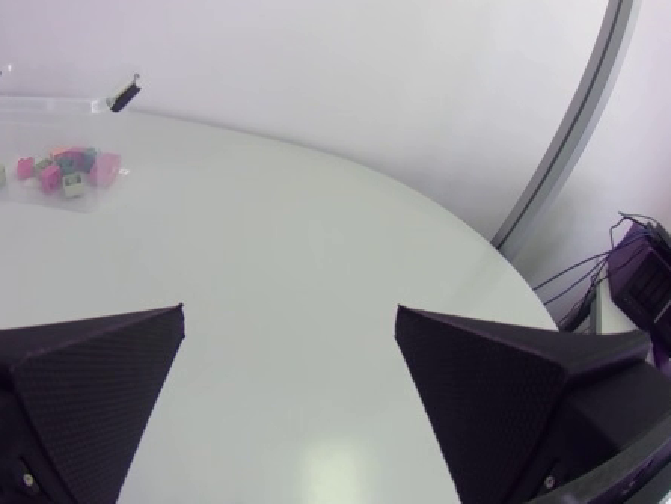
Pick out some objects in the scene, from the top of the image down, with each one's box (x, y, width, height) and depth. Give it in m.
- pink cube: [89, 152, 32, 35]; 0.457 m
- pink cube: [39, 164, 23, 29]; 0.385 m
- green cube: [62, 174, 24, 24]; 0.399 m

